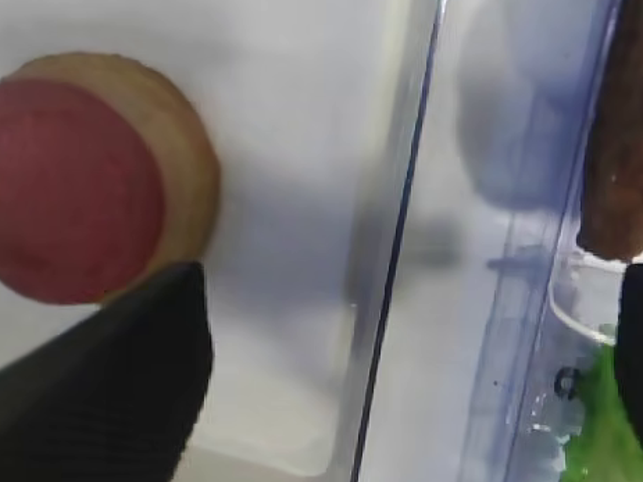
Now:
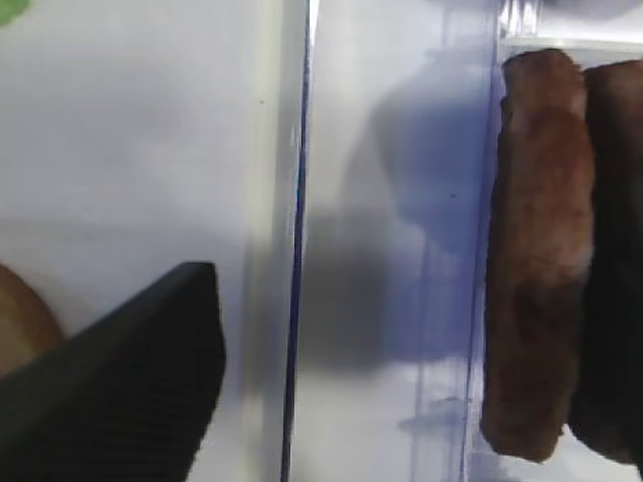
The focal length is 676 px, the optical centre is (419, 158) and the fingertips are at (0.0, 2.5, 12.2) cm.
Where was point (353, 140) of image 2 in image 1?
out of view
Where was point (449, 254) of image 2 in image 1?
[555, 112]
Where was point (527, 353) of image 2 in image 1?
out of view
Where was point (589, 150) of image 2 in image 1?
out of view
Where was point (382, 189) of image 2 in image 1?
[500, 44]
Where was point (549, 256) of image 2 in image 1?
out of view
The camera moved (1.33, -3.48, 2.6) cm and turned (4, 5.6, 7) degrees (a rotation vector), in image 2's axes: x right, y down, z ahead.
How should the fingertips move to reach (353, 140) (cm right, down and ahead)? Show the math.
Match in image 1: out of view, so can't triangulate
Depth: about 21.5 cm
Right of the camera = (x - centre x) * depth / focal length = (353 - 419) * 21.5 / 676 = -2.1 cm
Down from the camera = (y - centre y) * depth / focal length = (140 - 158) * 21.5 / 676 = -0.6 cm
Offset = (right, down, depth) - fingertips = (-2.1, -0.6, 21.5) - (0.0, 2.5, 12.2) = (-2.1, -3.1, 9.3) cm
Between the fingers? no
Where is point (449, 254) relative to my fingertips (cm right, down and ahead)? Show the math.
Match in image 1: (555, 112)
Lens distortion: small
Corrected for the turn = (555, 112) rotated by (-4, -5.6, -7) degrees = (484, 148)
Shift in y = 148 - 254 = -106 px
Pixels from centre = 148 - 158 = -10 px
Depth = (focal length * move down - pixels from centre * move ahead) / shift = (676 * (-3.48) - (-10) * 2.6) / (-106) = (-2352.48 - (-26)) / (-106) = -2326.48 / (-106) = 21.9 cm
Right of the camera = (x - centre x) * depth / focal length = (449 - 419) * 21.9 / 676 = 1.0 cm
Down from the camera = (y - centre y) * depth / focal length = (254 - 158) * 21.9 / 676 = 3.1 cm
Offset = (right, down, depth) - fingertips = (1.0, 3.1, 21.9) - (0.0, 2.5, 12.2) = (1.0, 0.6, 9.7) cm
Between the fingers? no
